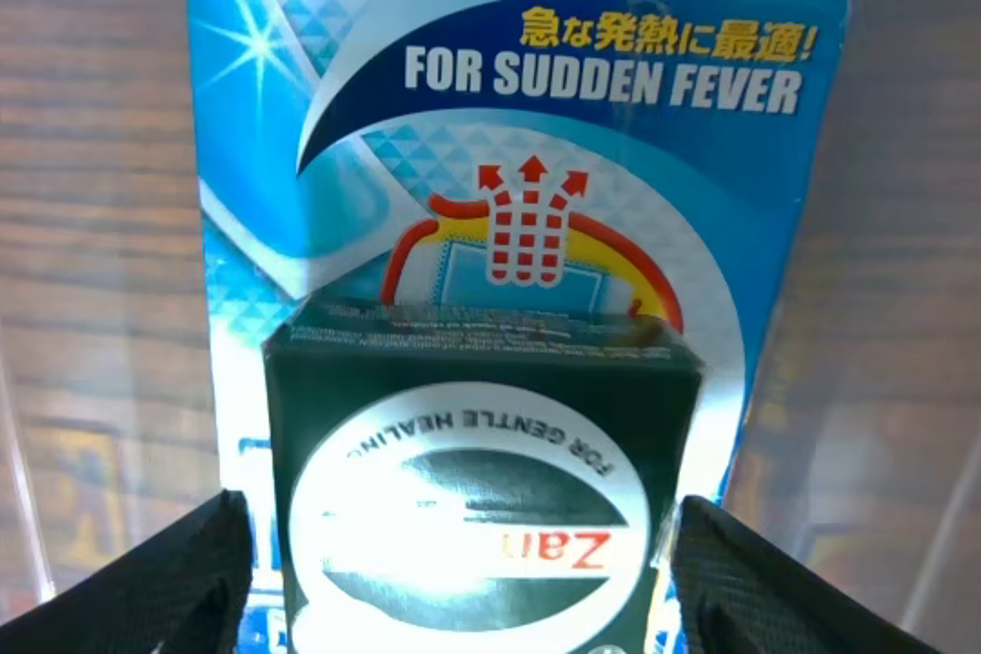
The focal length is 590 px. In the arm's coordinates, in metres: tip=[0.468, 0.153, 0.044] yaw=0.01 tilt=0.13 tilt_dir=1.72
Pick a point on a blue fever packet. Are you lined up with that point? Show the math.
Blue fever packet: at (522, 166)
Spot straight below the gripper: (460, 541)
Offset right in the image ≈ 0.009 m
Offset up in the image ≈ 0.058 m
Image right, in the arm's axes = (cos(yaw), sin(yaw)) = (cos(0.01), sin(0.01)) = (1.000, 0.010)
Image up, in the arm's axes = (-sin(yaw), cos(yaw)) = (-0.010, 1.000)
Move = offset right · image right + offset up · image up = 0.009 · (1.000, 0.010) + 0.058 · (-0.010, 1.000) = (0.008, 0.058) m
New position = tip + move = (0.468, 0.153) + (0.008, 0.058) = (0.476, 0.211) m
Distance to move = √(0.008² + 0.058²) = 0.059 m
Lined up (within 0.02 m)? 0.059 ≥ 0.02, so no
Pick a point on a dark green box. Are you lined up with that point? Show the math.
Dark green box: at (485, 436)
Spot straight below the gripper: (460, 541)
Offset right in the image ≈ 0.003 m
Offset up in the image ≈ 0.022 m
Image right, in the arm's axes = (cos(yaw), sin(yaw)) = (cos(0.01), sin(0.01)) = (1.000, 0.010)
Image up, in the arm's axes = (-sin(yaw), cos(yaw)) = (-0.010, 1.000)
Move = offset right · image right + offset up · image up = 0.003 · (1.000, 0.010) + 0.022 · (-0.010, 1.000) = (0.003, 0.022) m
New position = tip + move = (0.468, 0.153) + (0.003, 0.022) = (0.471, 0.175) m
Distance to move = √(0.003² + 0.022²) = 0.022 m
Lined up (within 0.02 m)? 0.022 ≥ 0.02, so no
